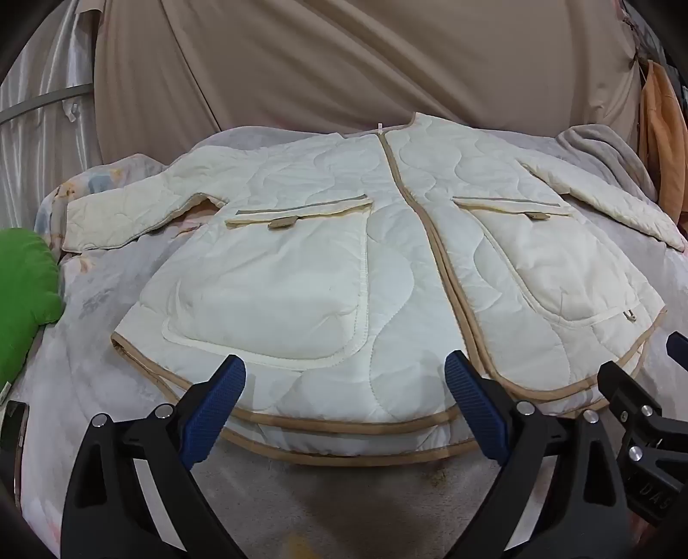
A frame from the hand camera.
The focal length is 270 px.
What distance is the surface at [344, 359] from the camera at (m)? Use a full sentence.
The distance between the lens and the surface at [344, 359] is 0.141 m.
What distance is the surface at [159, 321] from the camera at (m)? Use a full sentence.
The distance between the lens and the surface at [159, 321] is 0.170 m.
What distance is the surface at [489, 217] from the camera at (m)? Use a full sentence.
The distance between the lens and the surface at [489, 217] is 0.279 m.
